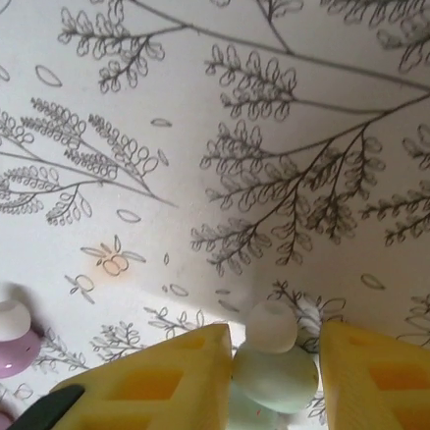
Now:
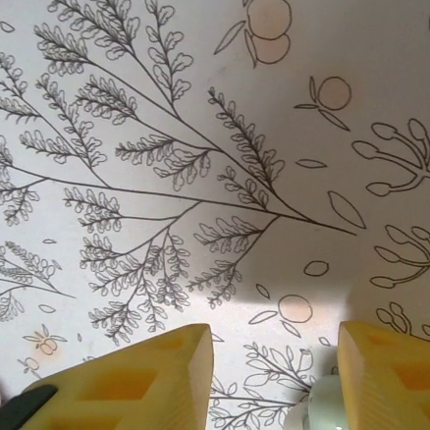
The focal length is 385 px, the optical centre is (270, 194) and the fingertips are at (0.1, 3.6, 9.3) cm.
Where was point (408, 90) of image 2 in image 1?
out of view
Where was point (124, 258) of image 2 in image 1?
[275, 161]
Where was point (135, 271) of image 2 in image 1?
[287, 181]
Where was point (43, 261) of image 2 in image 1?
[143, 150]
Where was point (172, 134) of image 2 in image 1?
out of view
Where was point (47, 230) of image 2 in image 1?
[163, 105]
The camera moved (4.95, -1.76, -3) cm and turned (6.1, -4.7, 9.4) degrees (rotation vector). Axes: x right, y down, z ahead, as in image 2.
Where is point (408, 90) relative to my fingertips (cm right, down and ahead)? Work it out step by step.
Match in image 1: out of view, so can't triangulate
Depth by eye ≈ 7.5 cm
Right of the camera = (x - centre x) · depth / focal length = (408 - 270) · 7.5 / 385 = 2.7 cm
Down from the camera = (y - centre y) · depth / focal length = (90 - 194) · 7.5 / 385 = -2.0 cm
Offset = (right, down, depth) - fingertips = (2.7, -2.0, 7.5) - (0.1, 3.6, 9.3) = (2.6, -5.6, -1.8) cm
Between the fingers? no
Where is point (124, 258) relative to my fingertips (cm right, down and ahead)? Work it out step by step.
Match in image 1: (275, 161)
Lens distortion: small
With the camera's turn undone = (275, 161) rotated by (-6.1, 4.7, -9.4) degrees = (304, 199)
Shift in x = 304 - 124 = 180 px
Pixels from centre = 304 - 270 = 34 px
Depth = (focal length · move right - pixels from centre · move ahead) / shift = (385 · 4.95 - 34 · (-3)) / 180 = (1905.75 - (-102)) / 180 = 2007.75 / 180 = 11.2 cm
Right of the camera = (x - centre x) · depth / focal length = (124 - 270) · 11.2 / 385 = -4.2 cm
Down from the camera = (y - centre y) · depth / focal length = (258 - 194) · 11.2 / 385 = 1.9 cm
Offset = (right, down, depth) - fingertips = (-4.2, 1.9, 11.2) - (0.1, 3.6, 9.3) = (-4.3, -1.7, 1.9) cm
Between the fingers? no
